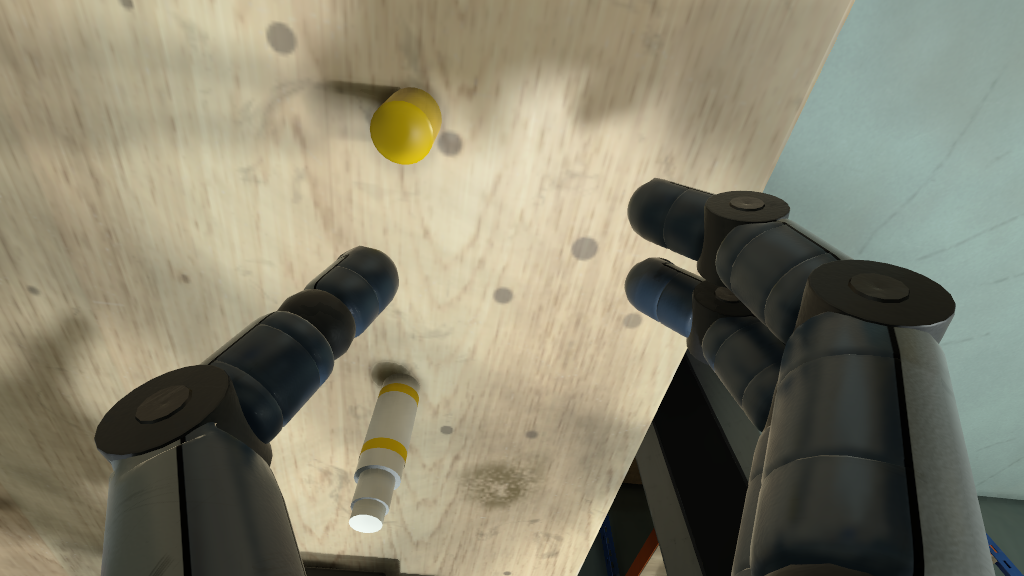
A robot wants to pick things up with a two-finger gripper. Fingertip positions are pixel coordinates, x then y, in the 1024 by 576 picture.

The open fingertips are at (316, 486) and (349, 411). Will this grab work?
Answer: No

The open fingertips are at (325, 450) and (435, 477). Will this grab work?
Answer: Yes

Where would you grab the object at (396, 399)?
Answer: [[336, 457], [423, 473]]

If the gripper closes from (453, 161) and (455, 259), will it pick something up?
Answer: No

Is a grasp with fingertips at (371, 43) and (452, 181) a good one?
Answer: Yes

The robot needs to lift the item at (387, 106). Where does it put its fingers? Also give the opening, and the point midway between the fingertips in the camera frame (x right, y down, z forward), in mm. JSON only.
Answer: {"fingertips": [[364, 81], [454, 154]], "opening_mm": 47, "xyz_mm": [-44, -74, 201]}

